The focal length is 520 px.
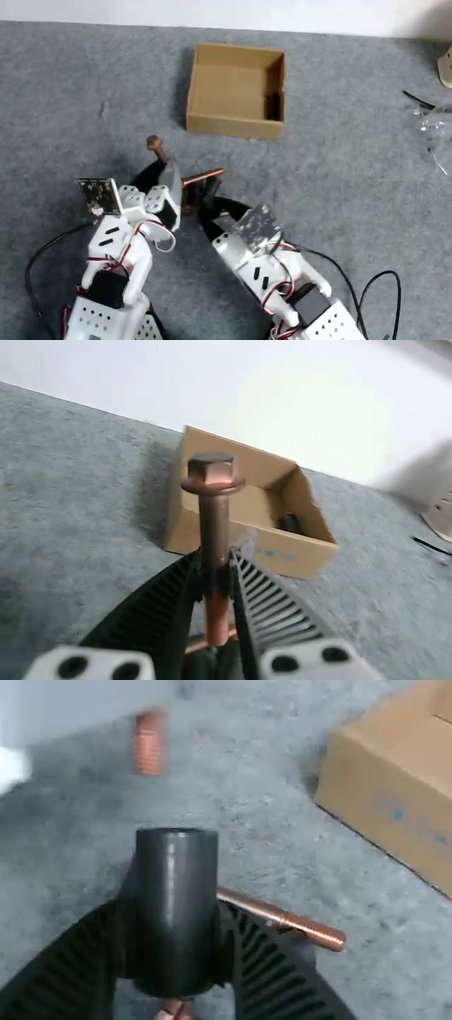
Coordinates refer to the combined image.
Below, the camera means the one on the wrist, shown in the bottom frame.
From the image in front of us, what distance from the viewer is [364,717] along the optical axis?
0.277 meters

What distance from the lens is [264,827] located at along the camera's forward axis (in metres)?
0.280

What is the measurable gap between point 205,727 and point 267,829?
0.095 m

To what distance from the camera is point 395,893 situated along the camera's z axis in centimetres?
26.3

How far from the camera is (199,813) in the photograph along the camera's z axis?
0.282m

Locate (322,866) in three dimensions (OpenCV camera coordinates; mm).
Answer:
(49, 8, 268)

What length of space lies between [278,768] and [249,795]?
0.033 metres

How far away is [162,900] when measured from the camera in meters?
0.116

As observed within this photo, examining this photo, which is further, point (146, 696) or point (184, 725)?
point (184, 725)

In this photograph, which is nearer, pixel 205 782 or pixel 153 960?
pixel 153 960

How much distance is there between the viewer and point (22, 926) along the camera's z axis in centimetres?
22.4

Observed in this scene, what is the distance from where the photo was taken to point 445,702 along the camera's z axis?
362mm

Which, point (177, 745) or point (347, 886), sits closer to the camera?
point (347, 886)

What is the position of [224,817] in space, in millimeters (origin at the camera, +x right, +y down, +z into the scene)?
(-1, -18, 282)

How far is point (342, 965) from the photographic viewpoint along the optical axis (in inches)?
9.16

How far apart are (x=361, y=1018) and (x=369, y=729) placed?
0.156 meters

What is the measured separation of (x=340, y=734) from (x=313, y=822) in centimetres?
5.2

